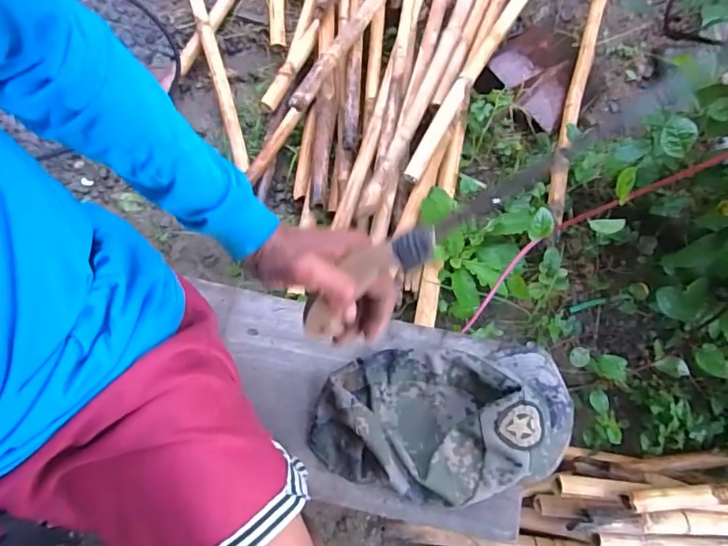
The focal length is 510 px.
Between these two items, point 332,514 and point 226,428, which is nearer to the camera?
point 226,428

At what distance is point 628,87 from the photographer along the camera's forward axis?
3.912ft

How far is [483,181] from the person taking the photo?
1091 mm

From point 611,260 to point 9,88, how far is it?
0.999 meters

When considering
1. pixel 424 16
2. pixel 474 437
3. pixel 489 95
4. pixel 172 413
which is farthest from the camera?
pixel 424 16

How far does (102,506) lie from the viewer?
44.0 cm

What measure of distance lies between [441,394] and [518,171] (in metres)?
0.674

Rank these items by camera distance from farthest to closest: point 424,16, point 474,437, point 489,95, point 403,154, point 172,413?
point 424,16 > point 489,95 > point 403,154 > point 474,437 > point 172,413

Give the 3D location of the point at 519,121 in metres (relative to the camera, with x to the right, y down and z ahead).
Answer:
(0.335, -0.328, 1.097)

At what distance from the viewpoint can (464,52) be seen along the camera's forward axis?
1081mm

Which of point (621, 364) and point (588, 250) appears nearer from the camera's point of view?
point (621, 364)

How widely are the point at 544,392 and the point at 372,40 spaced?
84.0 centimetres

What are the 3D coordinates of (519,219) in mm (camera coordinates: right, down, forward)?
(301, -103, 985)

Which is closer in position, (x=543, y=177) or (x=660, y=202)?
(x=660, y=202)

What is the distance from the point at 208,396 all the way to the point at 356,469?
0.561ft

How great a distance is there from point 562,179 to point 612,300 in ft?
0.854

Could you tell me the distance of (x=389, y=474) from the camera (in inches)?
19.45

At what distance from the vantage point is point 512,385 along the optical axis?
20.13 inches

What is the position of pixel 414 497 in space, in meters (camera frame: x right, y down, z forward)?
(0.051, 0.224, 0.507)

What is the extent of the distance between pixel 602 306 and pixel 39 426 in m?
0.953

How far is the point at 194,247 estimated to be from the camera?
1.030 metres

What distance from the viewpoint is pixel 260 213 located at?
0.388 m

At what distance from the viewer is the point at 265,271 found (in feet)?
1.245
